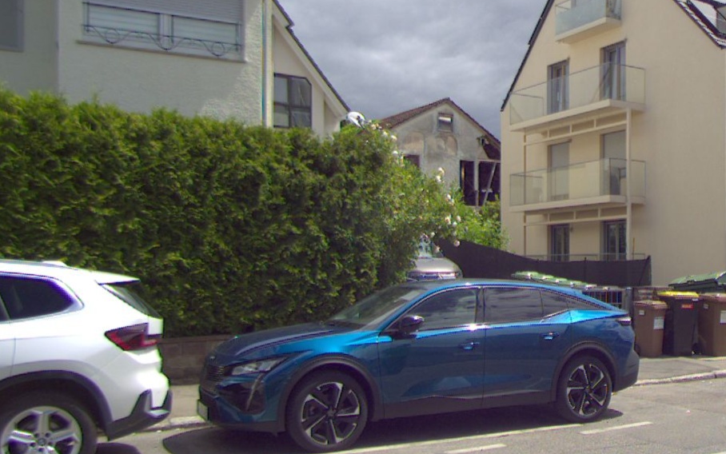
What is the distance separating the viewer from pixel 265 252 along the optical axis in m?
10.9

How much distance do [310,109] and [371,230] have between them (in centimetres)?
2645

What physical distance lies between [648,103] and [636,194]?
105 inches

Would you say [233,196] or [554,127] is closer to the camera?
[233,196]

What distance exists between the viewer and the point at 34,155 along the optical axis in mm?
9961

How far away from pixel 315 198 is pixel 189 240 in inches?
65.8

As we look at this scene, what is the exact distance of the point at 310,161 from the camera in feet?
37.2

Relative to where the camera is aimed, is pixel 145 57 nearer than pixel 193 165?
No

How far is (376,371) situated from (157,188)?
4416mm

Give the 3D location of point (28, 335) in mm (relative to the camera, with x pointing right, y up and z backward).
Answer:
(-2328, -753, -6234)

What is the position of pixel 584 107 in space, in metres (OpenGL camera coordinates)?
(6.91, 3.64, -24.04)

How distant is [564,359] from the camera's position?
8.03m

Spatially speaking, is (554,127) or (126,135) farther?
(554,127)

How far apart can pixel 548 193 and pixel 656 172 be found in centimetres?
550

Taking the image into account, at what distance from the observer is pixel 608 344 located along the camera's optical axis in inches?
325

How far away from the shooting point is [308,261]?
1110cm

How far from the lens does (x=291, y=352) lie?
7087 millimetres

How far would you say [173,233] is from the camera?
1047cm

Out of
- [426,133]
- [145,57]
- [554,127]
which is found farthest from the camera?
[426,133]

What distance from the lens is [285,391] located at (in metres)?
6.93

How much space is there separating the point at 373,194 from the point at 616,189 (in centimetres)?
1334

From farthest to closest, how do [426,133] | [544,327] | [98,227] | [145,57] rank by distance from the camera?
[426,133], [145,57], [98,227], [544,327]

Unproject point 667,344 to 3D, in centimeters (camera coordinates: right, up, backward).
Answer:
(522, -195, -1286)
